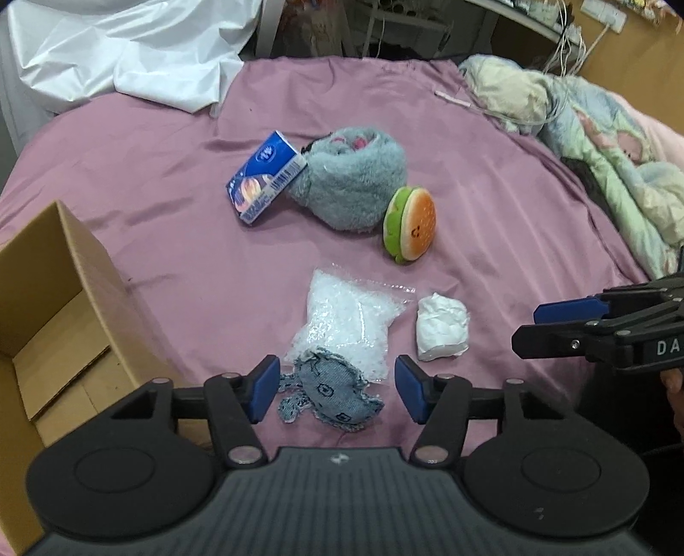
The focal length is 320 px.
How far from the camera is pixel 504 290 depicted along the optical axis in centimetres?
27.2

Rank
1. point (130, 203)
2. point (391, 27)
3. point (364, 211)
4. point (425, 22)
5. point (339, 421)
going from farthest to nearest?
point (391, 27) → point (425, 22) → point (130, 203) → point (364, 211) → point (339, 421)

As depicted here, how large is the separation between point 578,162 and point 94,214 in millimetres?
762

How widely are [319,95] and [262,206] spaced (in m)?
0.252

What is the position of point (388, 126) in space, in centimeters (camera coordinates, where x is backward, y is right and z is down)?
(-38.1, 6.6, -21.2)

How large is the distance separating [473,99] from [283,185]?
1.511 ft

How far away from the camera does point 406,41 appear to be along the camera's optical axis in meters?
0.890

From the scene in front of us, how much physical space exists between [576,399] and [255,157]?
0.363 meters

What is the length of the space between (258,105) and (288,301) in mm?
302

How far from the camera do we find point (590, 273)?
0.983 ft

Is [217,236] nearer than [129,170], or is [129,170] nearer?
[217,236]

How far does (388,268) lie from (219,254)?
0.141m

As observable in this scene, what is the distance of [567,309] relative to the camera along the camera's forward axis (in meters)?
0.189

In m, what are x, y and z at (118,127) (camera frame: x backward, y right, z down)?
(-0.334, -0.315, -0.228)

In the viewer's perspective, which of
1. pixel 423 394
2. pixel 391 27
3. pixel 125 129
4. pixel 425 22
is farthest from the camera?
pixel 391 27

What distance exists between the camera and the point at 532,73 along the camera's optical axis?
16.41 inches

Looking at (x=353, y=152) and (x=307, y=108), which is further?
(x=307, y=108)

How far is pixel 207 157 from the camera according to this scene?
31.1cm

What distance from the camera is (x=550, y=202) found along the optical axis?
35.1cm

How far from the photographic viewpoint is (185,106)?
35.2 cm

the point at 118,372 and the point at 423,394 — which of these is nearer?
the point at 423,394

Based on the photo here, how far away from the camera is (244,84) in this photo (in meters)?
0.397

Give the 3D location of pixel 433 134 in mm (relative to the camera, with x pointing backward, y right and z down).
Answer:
(-403, 135, -216)
